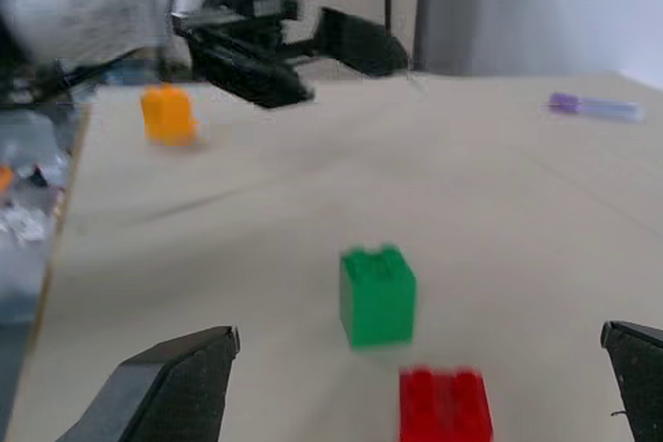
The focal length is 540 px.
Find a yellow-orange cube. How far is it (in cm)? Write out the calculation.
Pixel: (168, 113)
Endpoints: (144, 119), (192, 112)
Size in the image = √((192 − 144)² + (119 − 112)²) = 49 px
True size ≈ 4.2 cm
Depth = focal length × true size / size in the image = 540 × 4.2 / 49 = 46.3 cm
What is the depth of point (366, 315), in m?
0.25
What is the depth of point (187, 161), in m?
0.45
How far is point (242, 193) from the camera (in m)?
0.41
